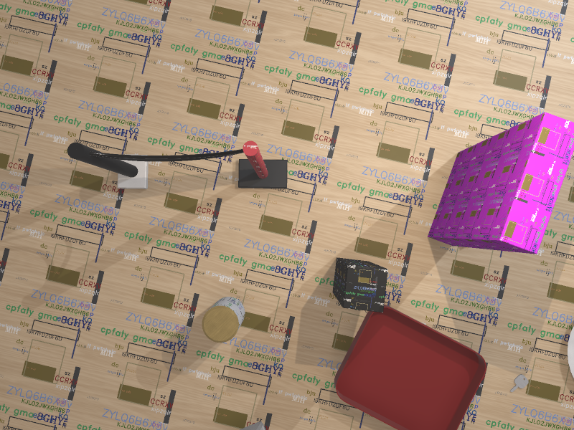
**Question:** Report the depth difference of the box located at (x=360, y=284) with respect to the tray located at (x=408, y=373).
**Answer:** -7.2 inches.

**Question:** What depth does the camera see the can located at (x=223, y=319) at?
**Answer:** 33.3 inches.

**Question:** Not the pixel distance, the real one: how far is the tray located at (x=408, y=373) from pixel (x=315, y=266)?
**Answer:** 11.2 inches.

